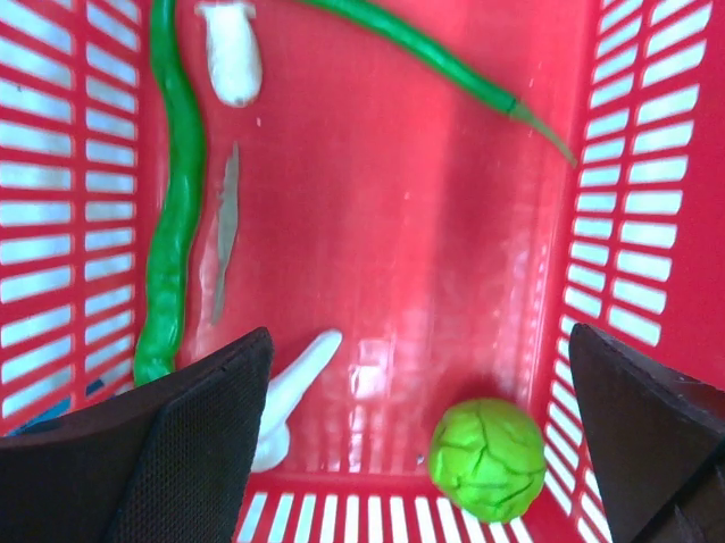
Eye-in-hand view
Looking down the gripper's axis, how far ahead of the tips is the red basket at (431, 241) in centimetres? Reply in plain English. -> That'd be 13.1 cm.
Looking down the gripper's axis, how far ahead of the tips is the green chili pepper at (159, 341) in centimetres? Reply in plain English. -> That'd be 6.7 cm.
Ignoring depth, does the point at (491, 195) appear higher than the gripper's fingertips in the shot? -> Yes.
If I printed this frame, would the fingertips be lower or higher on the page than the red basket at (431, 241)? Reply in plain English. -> In the frame, the fingertips appear lower than the red basket at (431, 241).
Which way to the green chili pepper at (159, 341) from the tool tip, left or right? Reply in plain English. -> Should be left.
